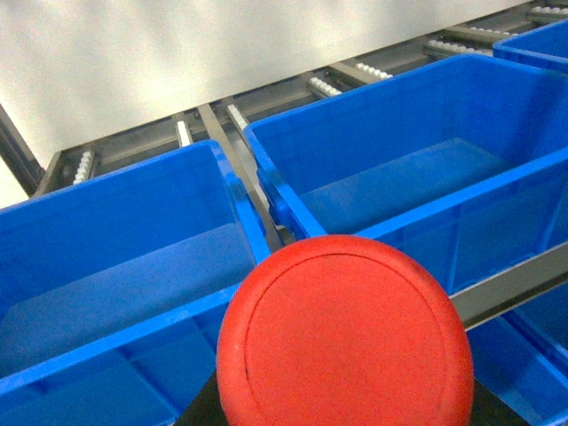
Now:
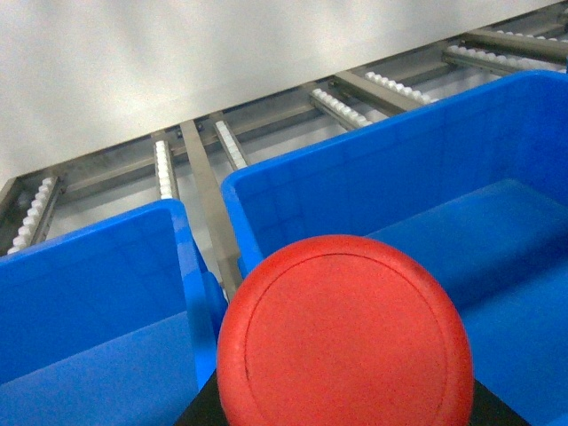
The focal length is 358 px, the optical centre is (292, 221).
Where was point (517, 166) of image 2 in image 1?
[462, 127]
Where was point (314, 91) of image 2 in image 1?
[311, 80]
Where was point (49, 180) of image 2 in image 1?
[88, 153]
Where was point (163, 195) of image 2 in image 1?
hidden
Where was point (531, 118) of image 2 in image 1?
[467, 89]
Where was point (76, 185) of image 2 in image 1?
[111, 159]
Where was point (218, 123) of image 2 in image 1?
[230, 106]
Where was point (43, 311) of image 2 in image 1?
[118, 221]
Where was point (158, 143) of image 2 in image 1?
[179, 123]
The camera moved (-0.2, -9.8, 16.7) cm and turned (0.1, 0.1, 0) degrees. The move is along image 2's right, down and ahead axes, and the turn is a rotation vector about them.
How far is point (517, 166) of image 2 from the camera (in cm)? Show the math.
Same point in image 1: (462, 127)
Lens distortion: small
Corrected for the turn = (462, 127) rotated by (-0.1, -0.1, 0) degrees = (461, 128)
Disparity in x = 461 - 517 = -56 px
Pixels from centre = 461 - 292 = 169 px
Depth = (focal length * move right - pixels from centre * move ahead) / disparity = (358 * (-0.2) - 169 * 16.7) / (-56) = (-71.6 - 2822.3) / (-56) = -2893.9 / (-56) = 51.7 cm
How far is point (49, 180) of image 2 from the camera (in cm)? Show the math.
Same point in image 1: (88, 153)
Lens distortion: small
Corrected for the turn = (88, 153) rotated by (-0.1, -0.1, 0) degrees = (87, 154)
Disparity in x = 87 - 49 = 38 px
Pixels from centre = 87 - 292 = -205 px
Depth = (focal length * move right - pixels from centre * move ahead) / disparity = (358 * (-0.2) - (-205) * 16.7) / 38 = (-71.6 - (-3423.5)) / 38 = 3351.9 / 38 = 88.2 cm
